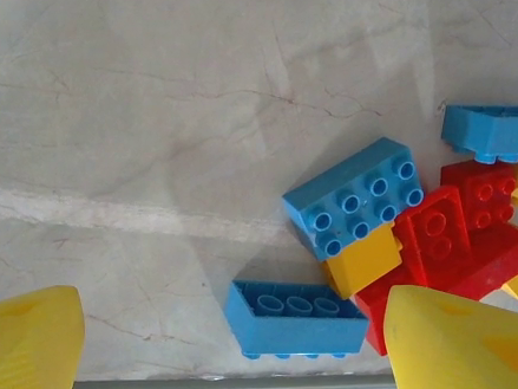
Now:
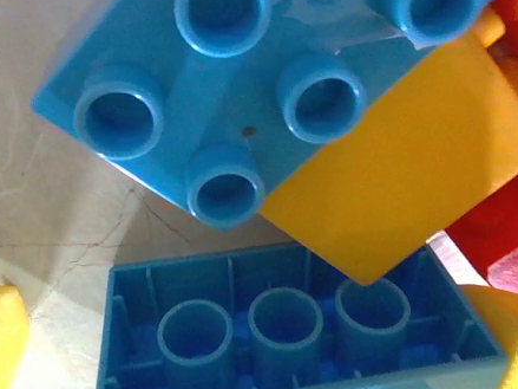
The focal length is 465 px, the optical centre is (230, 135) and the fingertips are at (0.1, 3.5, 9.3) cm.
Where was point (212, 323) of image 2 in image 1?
[275, 302]
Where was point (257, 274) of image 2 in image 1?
[285, 291]
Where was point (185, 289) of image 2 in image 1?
[262, 291]
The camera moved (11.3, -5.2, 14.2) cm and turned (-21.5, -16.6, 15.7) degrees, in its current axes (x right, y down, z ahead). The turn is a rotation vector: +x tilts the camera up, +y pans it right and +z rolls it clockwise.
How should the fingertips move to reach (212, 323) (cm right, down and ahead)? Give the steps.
In image 1: (275, 302)
Lens distortion: small
Without the rotation = (275, 302) rotated by (21.5, 16.6, -15.7) degrees = (434, 90)
Parallax in y = 90 − 323 = -233 px
Pixels from centre = 90 − 135 = -45 px
Depth = (focal length × move down − pixels from centre × move ahead) ÷ parallax = (465 × (-5.2) − (-45) × 14.2) ÷ (-233) = (-2418 − (-639)) ÷ (-233) = -1779 ÷ (-233) = 7.6 cm
Right of the camera = (x − centre x) × depth ÷ focal length = (212 − 230) × 7.6 ÷ 465 = -0.3 cm
Down from the camera = (y − centre y) × depth ÷ focal length = (323 − 135) × 7.6 ÷ 465 = 3.1 cm
Offset = (right, down, depth) − fingertips = (-0.3, 3.1, 7.6) − (0.1, 3.5, 9.3) = (-0.4, -0.4, -1.7) cm
Between the fingers? maybe
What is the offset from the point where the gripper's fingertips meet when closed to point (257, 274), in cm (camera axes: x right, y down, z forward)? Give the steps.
In image 1: (285, 291)
Lens distortion: small
Without the rotation = (285, 291) rotated by (21.5, 16.6, -15.7) degrees = (443, 77)
Parallax in y = 77 − 274 = -197 px
Pixels from centre = 77 − 135 = -58 px
Depth = (focal length × move down − pixels from centre × move ahead) ÷ parallax = (465 × (-5.2) − (-58) × 14.2) ÷ (-197) = (-2418 − (-823.6)) ÷ (-197) = -1594.4 ÷ (-197) = 8.1 cm
Right of the camera = (x − centre x) × depth ÷ focal length = (257 − 230) × 8.1 ÷ 465 = 0.5 cm
Down from the camera = (y − centre y) × depth ÷ focal length = (274 − 135) × 8.1 ÷ 465 = 2.4 cm
Offset = (right, down, depth) − fingertips = (0.5, 2.4, 8.1) − (0.1, 3.5, 9.3) = (0.4, -1.1, -1.2) cm
Between the fingers? maybe
